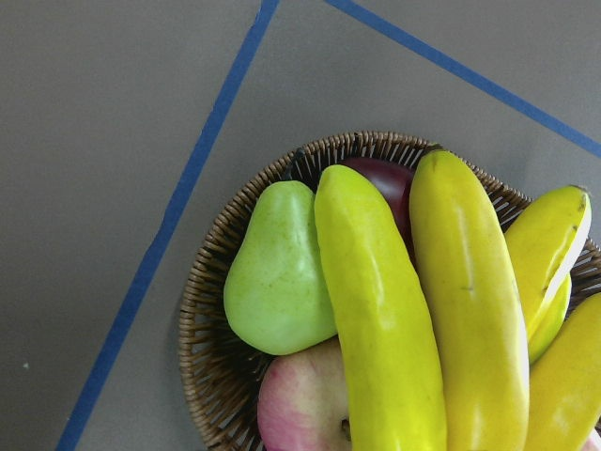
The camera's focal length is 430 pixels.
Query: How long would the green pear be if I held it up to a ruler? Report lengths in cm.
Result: 8.3 centimetres
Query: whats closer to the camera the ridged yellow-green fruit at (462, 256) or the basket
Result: the ridged yellow-green fruit
